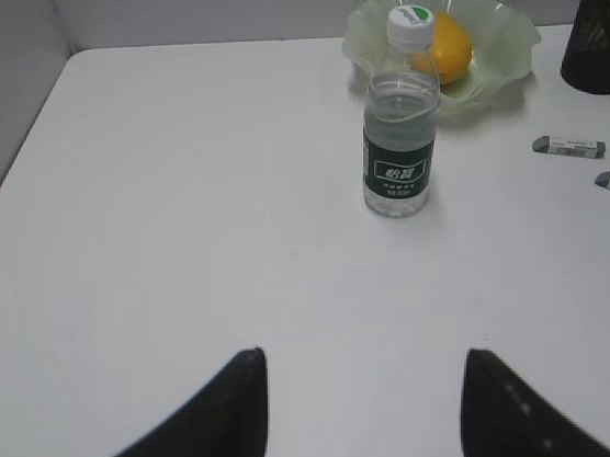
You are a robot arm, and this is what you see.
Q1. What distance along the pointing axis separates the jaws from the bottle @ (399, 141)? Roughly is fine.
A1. Around 13 inches.

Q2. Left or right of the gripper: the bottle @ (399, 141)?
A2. Right.

